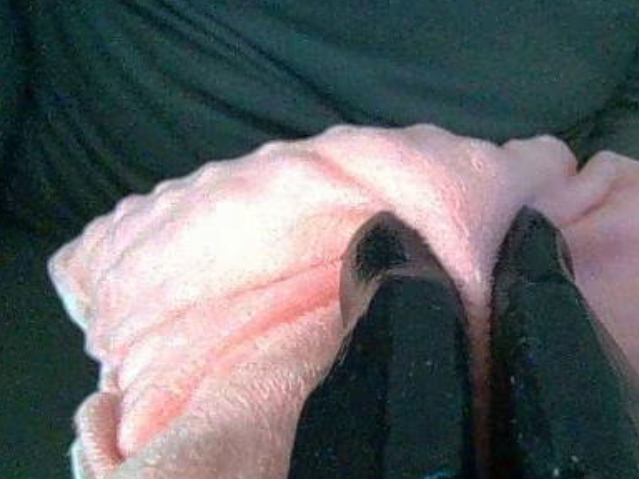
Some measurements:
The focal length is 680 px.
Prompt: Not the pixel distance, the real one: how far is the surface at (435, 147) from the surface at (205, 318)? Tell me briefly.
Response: About 2.1 inches.

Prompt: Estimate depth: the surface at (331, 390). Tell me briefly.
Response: Roughly 2.8 inches.

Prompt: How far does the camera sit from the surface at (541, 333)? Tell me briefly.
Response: 2.6 inches from the camera.

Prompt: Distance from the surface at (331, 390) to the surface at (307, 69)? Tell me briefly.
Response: approx 16.0 inches

